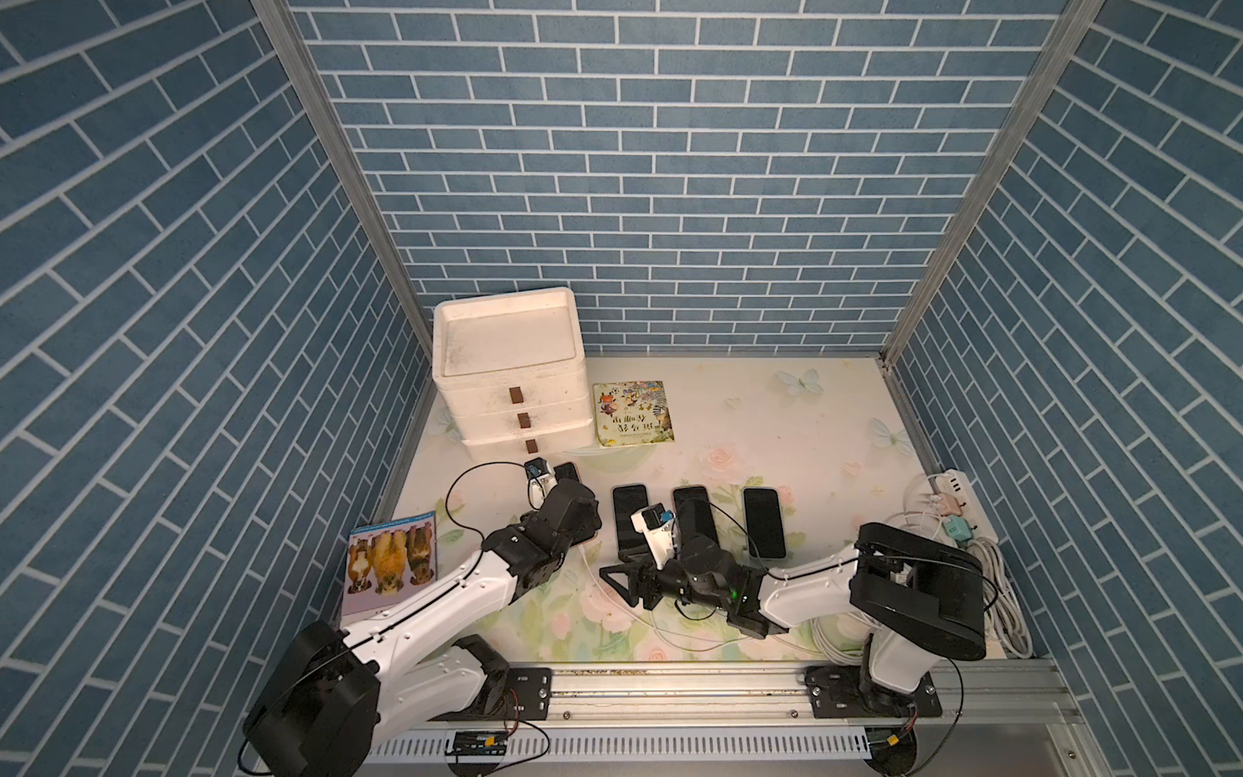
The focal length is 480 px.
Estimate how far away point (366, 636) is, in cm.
44.3
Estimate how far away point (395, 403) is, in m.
1.080
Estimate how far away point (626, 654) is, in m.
0.792
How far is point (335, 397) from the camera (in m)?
0.867
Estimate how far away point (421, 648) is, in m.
0.473
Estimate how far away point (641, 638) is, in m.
0.809
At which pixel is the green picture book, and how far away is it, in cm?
(633, 412), 111.4 cm
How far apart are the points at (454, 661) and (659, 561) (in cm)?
30.5
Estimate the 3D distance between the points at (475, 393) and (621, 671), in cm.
53.9
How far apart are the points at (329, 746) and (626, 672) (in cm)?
48.4
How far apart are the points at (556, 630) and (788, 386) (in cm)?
75.2
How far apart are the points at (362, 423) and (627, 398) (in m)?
0.553
